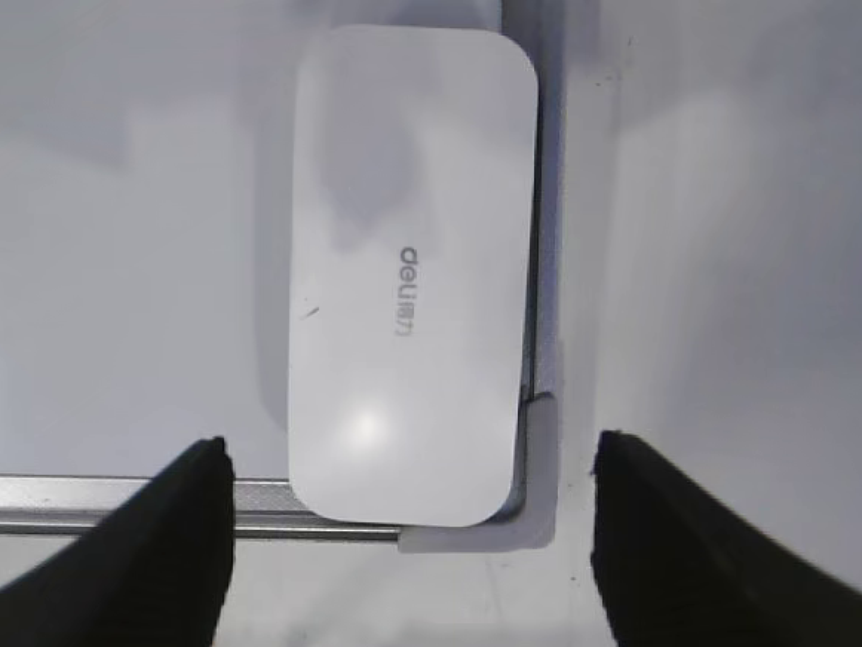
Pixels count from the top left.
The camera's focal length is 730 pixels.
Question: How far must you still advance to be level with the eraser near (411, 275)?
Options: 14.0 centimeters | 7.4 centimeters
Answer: 7.4 centimeters

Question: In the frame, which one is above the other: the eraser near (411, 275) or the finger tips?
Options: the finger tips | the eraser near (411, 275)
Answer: the eraser near (411, 275)

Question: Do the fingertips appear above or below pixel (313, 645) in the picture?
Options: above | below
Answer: above

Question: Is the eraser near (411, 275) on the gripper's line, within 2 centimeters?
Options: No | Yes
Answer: Yes

